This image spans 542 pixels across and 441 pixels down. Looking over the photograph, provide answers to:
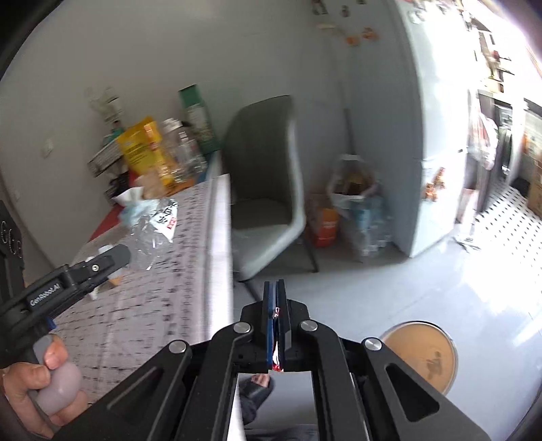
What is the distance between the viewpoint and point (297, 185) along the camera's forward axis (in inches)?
28.81

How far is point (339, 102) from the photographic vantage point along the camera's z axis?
0.944 m

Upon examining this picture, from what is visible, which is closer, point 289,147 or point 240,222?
point 289,147

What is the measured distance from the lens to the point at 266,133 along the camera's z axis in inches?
31.79

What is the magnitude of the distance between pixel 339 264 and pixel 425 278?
503mm

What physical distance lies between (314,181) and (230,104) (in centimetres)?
65.1

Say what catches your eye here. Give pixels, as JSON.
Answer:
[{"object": "thin wrapper", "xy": [276, 360]}]

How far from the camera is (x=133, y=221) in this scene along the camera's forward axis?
425 millimetres

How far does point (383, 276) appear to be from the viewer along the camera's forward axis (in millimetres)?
966

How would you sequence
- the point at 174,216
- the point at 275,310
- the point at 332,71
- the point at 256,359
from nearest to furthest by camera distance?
the point at 256,359
the point at 275,310
the point at 174,216
the point at 332,71

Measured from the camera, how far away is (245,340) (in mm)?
74

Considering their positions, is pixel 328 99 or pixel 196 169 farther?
pixel 328 99

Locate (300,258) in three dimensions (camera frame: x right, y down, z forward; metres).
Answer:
(0.176, 0.153, 1.236)

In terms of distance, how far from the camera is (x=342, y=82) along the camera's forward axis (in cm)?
84.7

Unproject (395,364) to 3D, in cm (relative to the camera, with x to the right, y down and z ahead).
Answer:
(4.3, 4.5, 5.2)

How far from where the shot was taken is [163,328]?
22.2cm

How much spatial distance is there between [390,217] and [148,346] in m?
1.145

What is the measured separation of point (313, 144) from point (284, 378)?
3.889 feet
